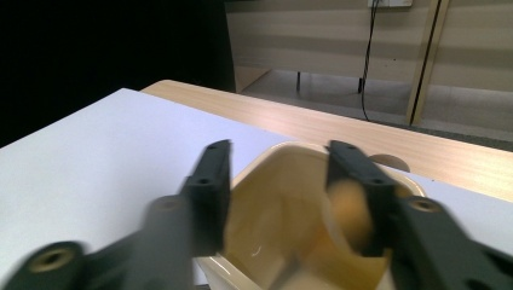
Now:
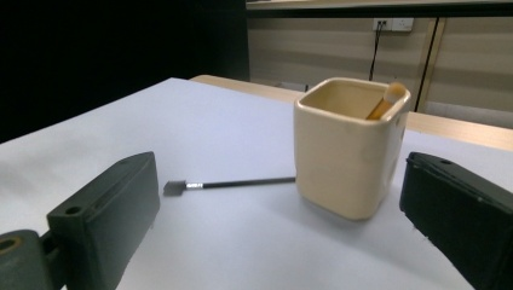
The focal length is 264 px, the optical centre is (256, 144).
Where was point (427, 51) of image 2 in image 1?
[430, 28]
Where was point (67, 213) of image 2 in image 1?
on the gripper
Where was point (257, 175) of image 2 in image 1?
hidden
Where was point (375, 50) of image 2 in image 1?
[371, 30]
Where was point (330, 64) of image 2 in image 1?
[322, 48]
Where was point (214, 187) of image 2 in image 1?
out of view
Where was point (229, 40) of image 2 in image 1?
[206, 28]
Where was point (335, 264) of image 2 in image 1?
out of view
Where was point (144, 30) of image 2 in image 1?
[100, 26]
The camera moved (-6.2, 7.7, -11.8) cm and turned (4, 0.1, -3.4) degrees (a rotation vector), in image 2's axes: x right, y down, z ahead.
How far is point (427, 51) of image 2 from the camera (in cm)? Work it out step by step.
Same point in image 1: (430, 28)
Lens distortion: small
With the camera's turn undone = (430, 28) rotated by (-4, -0.1, 3.4) degrees = (431, 60)
Disparity in y = 60 - 51 = 9 px, too small to triangulate
Depth ≈ 123.3 cm
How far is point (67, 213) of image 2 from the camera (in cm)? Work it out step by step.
Same point in image 1: it moves with the camera, so can't triangulate
Depth ≈ 5.8 cm
